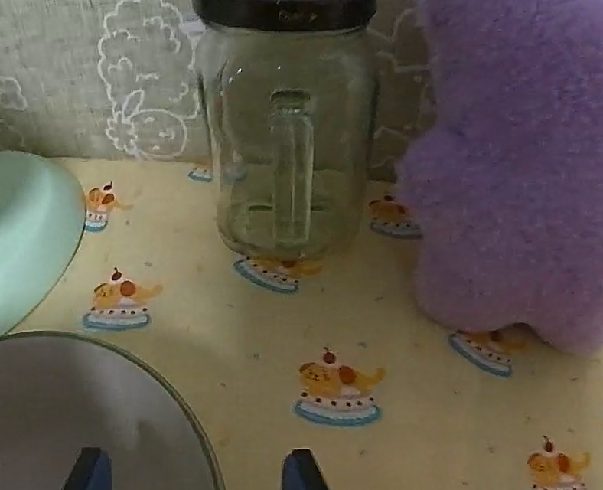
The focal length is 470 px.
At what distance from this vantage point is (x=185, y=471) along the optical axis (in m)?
0.112

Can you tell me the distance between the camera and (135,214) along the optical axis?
26.3 cm

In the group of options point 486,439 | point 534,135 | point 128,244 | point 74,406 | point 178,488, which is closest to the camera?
point 178,488

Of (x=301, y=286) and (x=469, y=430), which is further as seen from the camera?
(x=301, y=286)

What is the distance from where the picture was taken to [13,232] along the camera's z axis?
0.228 metres

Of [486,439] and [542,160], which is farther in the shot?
[486,439]

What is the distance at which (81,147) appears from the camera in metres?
0.306

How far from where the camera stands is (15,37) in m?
0.240

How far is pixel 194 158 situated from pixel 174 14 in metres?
0.102

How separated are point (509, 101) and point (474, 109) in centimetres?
1.7

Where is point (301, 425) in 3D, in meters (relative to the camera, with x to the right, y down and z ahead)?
(0.001, 0.074, 0.186)

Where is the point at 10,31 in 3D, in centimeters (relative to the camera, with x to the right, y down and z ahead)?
(-17.0, -14.7, 23.6)

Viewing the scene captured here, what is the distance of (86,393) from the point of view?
13.3 cm

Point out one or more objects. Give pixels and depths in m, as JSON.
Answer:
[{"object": "yellow tablecloth", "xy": [428, 445], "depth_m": 0.184}]

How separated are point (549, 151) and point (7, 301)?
0.853 feet

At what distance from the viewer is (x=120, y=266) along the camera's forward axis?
23.7 centimetres

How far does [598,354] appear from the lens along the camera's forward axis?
0.725 feet

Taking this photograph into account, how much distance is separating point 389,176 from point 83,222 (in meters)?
0.190
